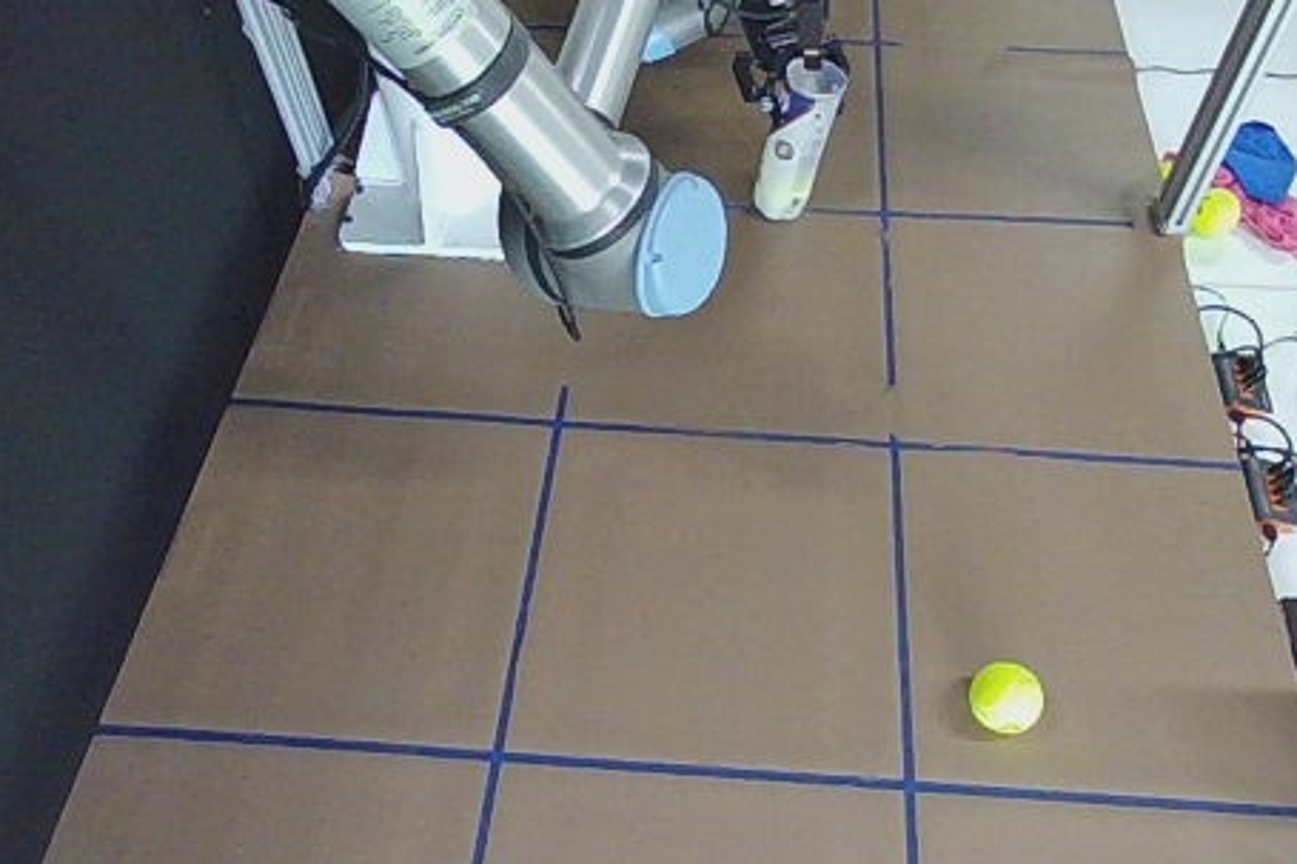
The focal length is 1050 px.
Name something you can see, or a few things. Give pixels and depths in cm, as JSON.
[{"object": "blue cloth", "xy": [1261, 161], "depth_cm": 166.9}, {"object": "black orange connector strip", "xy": [1272, 480], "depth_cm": 128.8}]
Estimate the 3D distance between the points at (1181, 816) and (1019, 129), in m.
1.020
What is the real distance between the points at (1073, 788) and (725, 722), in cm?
33.8
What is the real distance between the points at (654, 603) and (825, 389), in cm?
35.6
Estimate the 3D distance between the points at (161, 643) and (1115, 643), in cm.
99.1
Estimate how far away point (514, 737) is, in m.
1.034
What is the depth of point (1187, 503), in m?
1.193
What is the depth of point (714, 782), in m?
1.009
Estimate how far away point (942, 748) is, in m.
1.030
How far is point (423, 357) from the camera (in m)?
1.316
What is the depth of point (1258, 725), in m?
1.042
